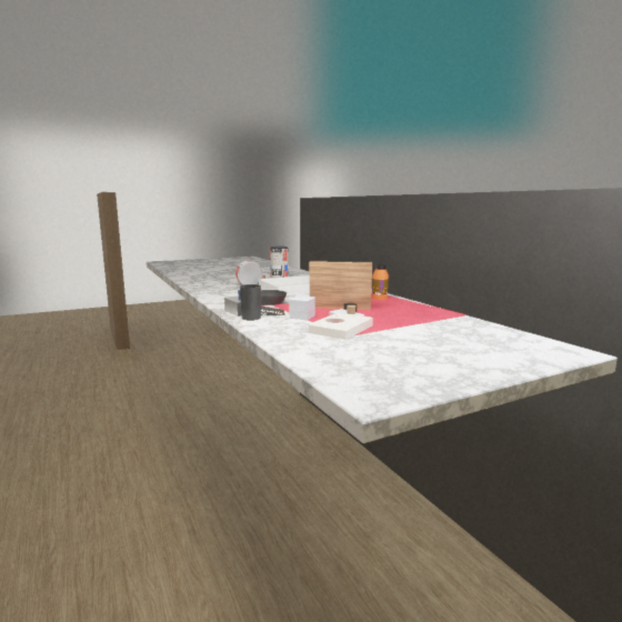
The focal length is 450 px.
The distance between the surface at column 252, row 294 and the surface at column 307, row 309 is 13.2 cm.
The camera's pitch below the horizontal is 13 degrees.
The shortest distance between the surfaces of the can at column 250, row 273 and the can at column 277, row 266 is 7.5 cm.
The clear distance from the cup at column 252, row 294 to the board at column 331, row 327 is 16.0 cm.
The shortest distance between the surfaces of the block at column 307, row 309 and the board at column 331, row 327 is 6.1 cm.
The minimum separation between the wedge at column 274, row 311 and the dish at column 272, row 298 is 4.5 cm.
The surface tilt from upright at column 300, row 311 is 0 degrees.
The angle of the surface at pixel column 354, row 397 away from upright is 90 degrees.
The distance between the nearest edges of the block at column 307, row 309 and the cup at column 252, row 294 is 6.6 cm.
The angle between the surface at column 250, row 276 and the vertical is 0 degrees.
